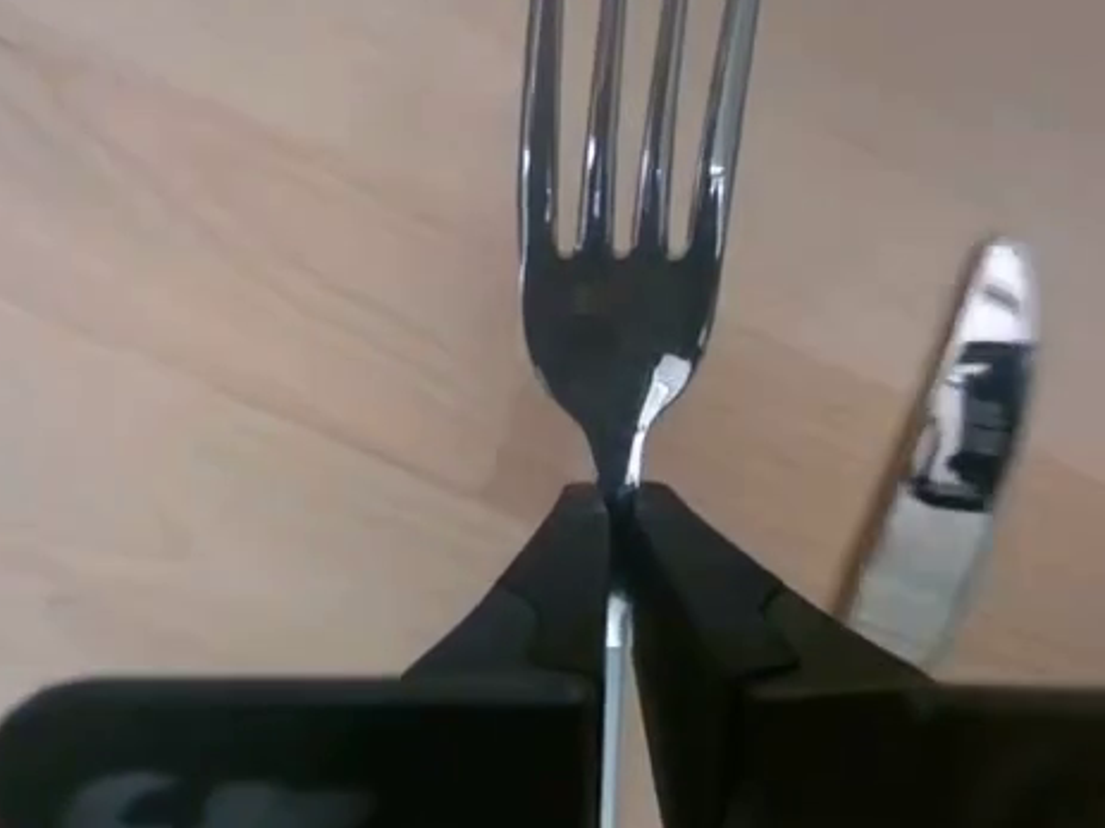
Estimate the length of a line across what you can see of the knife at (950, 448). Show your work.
Real size: about 1.8 cm
Endpoints: (908, 431), (1005, 471)
Size in pixels = sqrt((1005 - 908)^2 + (471 - 431)^2) = 105 px
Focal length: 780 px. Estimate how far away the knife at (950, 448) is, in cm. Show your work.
Depth = focal length * real size / size in pixels = 780 * 1.8 / 105 = 13.4 cm
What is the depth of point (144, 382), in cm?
13.6
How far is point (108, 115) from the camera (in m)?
0.129
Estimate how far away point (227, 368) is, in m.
0.136
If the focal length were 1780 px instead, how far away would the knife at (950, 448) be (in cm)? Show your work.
Depth = focal length * real size / size in pixels = 1780 * 1.8 / 105 = 30.5 cm
